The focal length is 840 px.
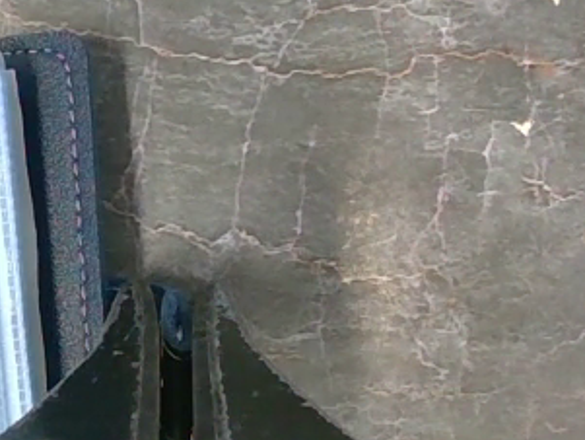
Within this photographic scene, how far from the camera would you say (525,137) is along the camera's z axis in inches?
6.07

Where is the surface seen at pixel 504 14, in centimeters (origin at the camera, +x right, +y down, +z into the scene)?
(3.6, -3.6, 15.2)

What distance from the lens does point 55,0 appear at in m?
0.146

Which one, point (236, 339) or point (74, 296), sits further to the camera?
point (74, 296)

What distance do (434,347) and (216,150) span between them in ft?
0.174

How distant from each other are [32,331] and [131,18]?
0.192ft

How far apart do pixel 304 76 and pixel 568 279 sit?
60 mm

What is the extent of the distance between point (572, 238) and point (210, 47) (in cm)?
7.3

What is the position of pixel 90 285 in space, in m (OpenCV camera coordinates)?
(-0.037, 0.012, 0.148)

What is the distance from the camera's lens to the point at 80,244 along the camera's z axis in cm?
14.7

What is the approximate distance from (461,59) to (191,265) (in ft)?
0.198

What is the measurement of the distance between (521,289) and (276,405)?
0.257 feet

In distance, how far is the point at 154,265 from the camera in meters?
0.152

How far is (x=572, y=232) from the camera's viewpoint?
0.514ft

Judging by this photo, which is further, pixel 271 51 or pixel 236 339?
pixel 271 51

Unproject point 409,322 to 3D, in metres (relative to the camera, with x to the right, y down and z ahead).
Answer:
(0.020, 0.018, 0.156)

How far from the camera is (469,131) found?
15.3 cm

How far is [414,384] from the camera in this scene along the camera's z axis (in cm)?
15.8

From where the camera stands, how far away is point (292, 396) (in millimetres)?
95

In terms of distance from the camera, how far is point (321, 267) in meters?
0.154
